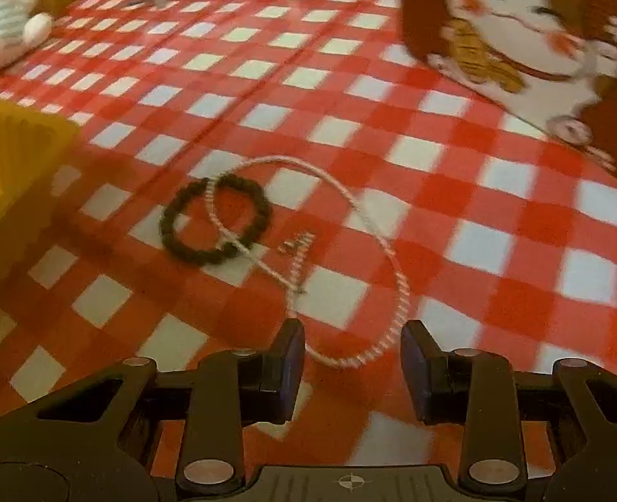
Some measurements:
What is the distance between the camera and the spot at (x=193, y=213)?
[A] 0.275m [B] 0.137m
[A]
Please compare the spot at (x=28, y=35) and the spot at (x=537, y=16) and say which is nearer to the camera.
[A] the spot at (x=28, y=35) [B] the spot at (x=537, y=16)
[B]
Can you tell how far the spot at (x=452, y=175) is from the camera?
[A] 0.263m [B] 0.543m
[A]
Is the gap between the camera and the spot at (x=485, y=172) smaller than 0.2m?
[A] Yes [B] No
[B]
